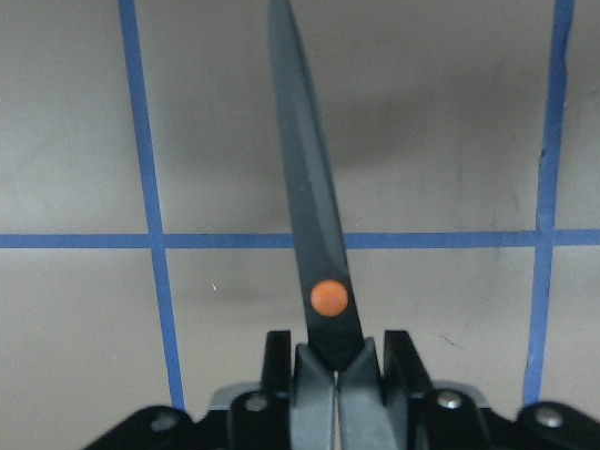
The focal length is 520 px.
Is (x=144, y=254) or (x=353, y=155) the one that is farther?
(x=144, y=254)

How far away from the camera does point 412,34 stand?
28.1 cm

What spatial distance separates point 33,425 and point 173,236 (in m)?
0.189

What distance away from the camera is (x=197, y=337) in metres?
0.344

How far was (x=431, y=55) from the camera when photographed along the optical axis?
0.926 ft

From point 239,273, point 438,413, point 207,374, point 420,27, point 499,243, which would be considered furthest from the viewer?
point 207,374

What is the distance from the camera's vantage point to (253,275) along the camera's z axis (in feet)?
1.076

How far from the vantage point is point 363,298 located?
0.324 metres

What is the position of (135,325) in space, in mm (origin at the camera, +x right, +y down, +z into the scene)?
(-110, 67, 347)

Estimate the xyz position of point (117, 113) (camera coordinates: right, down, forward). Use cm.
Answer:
(-10.9, -6.6, 31.0)

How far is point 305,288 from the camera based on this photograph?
142 mm

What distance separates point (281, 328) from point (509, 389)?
0.152 meters

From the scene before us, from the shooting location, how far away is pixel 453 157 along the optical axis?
0.968 ft

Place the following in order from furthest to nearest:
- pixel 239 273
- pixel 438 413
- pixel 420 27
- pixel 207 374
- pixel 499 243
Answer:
1. pixel 207 374
2. pixel 239 273
3. pixel 499 243
4. pixel 420 27
5. pixel 438 413

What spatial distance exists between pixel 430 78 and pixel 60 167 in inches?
8.98

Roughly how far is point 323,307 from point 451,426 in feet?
0.161

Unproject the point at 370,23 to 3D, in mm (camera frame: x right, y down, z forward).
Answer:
(38, -109, 281)

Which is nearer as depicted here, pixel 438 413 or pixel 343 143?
pixel 438 413

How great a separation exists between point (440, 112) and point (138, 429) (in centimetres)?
24.2

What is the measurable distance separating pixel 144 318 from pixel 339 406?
0.765 ft

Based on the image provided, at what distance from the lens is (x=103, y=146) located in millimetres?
316

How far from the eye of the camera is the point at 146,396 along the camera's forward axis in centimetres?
36.1

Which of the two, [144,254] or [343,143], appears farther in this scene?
[144,254]
